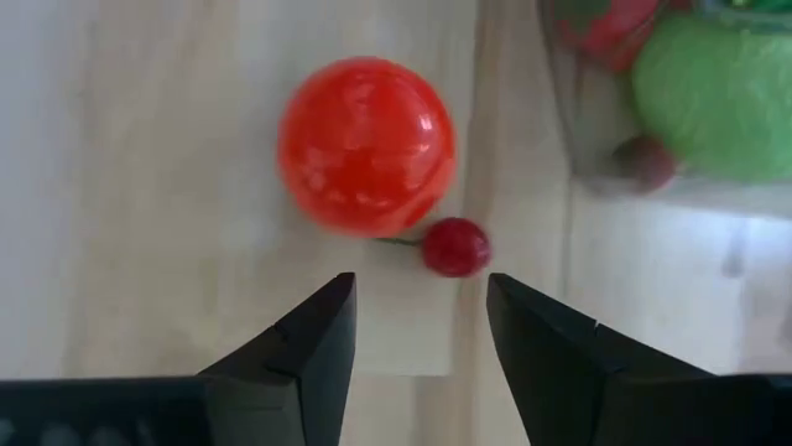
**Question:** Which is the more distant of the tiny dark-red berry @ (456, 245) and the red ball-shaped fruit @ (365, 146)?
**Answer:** tiny dark-red berry

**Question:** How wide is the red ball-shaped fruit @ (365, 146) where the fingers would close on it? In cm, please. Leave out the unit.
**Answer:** 5.1

